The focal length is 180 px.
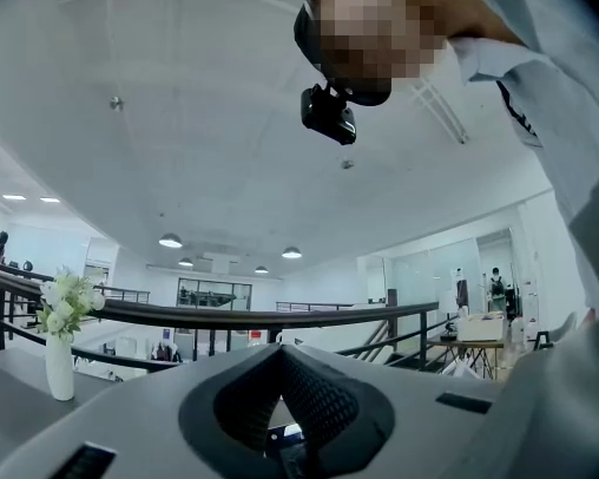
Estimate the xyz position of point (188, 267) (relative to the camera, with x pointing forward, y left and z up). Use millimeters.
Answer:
(5740, 4075, -968)

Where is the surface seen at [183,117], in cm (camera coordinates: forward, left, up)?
(209.3, 167.9, 187.9)

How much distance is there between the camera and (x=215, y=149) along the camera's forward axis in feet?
8.951

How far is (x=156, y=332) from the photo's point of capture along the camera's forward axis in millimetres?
5002

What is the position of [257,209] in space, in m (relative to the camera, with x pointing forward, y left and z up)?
(4.359, 1.037, 0.764)

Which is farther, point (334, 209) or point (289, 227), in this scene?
point (289, 227)

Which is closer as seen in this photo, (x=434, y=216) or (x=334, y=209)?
(x=434, y=216)

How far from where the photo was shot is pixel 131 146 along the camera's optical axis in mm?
2217

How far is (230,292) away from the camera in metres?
5.942

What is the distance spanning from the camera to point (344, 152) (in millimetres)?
2949

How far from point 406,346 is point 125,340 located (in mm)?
9013

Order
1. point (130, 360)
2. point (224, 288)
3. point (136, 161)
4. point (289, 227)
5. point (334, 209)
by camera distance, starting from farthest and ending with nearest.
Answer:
point (224, 288)
point (289, 227)
point (334, 209)
point (136, 161)
point (130, 360)

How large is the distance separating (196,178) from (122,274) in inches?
150.70

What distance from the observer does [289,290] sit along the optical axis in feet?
21.352

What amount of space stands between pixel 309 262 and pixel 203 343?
512.1cm

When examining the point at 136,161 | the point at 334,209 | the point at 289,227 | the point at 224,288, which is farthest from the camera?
the point at 224,288

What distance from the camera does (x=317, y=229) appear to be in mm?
5293

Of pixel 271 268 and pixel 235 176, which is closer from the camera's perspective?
pixel 235 176

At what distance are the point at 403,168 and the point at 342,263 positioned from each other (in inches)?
111.26

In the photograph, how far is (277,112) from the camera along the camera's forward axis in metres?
2.286

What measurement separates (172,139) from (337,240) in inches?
158.59

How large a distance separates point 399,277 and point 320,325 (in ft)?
16.413

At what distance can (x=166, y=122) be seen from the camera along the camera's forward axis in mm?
2079
